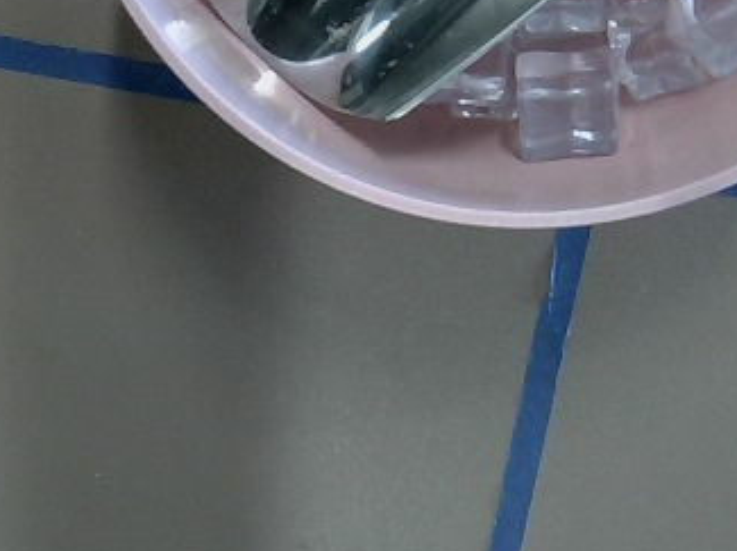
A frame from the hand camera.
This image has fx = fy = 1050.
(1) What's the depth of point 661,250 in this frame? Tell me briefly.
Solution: Close to 12.7 inches.
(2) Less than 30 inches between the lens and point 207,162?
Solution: Yes
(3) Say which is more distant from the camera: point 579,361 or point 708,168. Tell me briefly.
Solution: Looks like point 579,361.
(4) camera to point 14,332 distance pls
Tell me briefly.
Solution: Approximately 13.1 inches.
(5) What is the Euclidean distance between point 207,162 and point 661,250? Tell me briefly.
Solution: 5.5 inches
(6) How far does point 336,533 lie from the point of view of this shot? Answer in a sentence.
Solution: That's 13.3 inches.
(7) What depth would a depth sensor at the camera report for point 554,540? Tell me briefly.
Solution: Looks like 13.3 inches.
